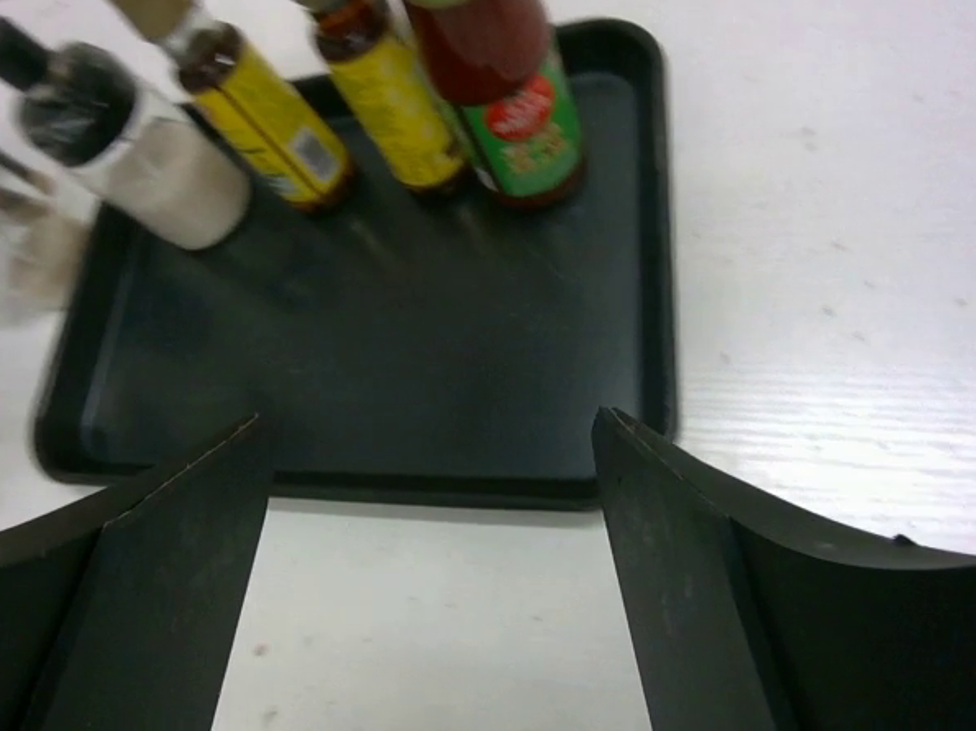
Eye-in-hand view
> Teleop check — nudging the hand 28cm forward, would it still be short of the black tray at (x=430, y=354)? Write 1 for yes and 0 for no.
0
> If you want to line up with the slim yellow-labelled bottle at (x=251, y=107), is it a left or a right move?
left
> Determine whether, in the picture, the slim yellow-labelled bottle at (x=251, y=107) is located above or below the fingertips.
above
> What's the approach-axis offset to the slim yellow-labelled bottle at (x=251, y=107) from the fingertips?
19.0cm
